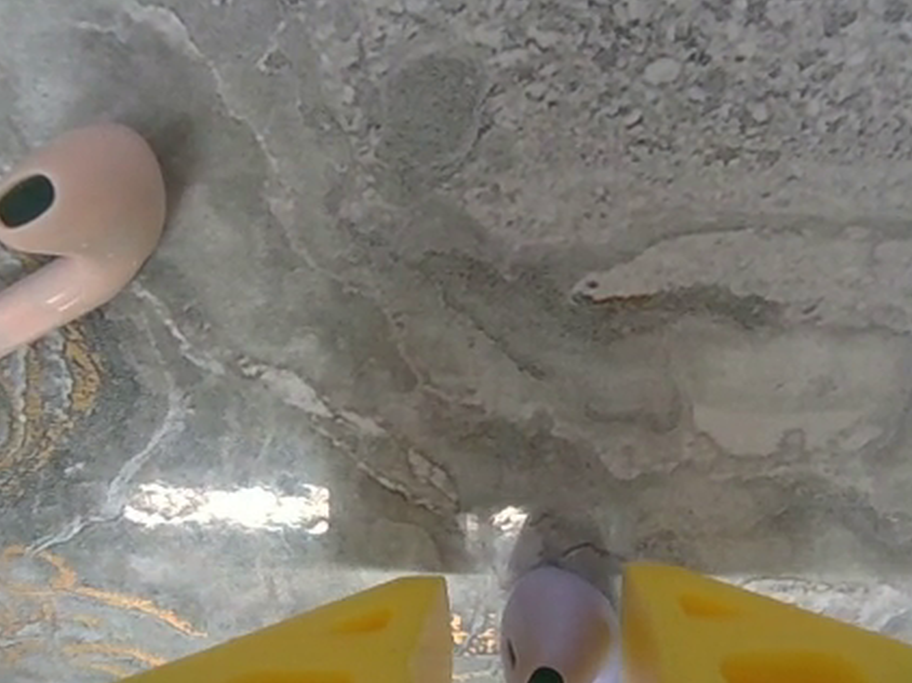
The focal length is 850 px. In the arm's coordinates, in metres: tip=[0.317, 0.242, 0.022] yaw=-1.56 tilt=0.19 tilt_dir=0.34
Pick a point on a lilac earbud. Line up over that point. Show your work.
Lilac earbud: at (556, 647)
Where the gripper would land: (535, 610)
Error right in the picture ≈ 0.003 m
Error up in the picture ≈ -0.002 m
Picture right, in the arm's axes = (cos(yaw), sin(yaw)) = (cos(-1.56), sin(-1.56)) = (0.011, -1.000)
Picture up, in the arm's axes = (-sin(yaw), cos(yaw)) = (1.000, 0.011)
Move = error right × picture right + error up × picture up = 0.003 × (0.011, -1.000) + (-0.002) × (1.000, 0.011) = (-0.002, -0.003) m
Goal = tip + move = (0.317, 0.242) + (-0.002, -0.003) = (0.315, 0.239) m
Length of the move = √((-0.002)² + (-0.003)²) = 0.004 m
Already lined up (within 0.02 m)? 0.004 < 0.02, so yes
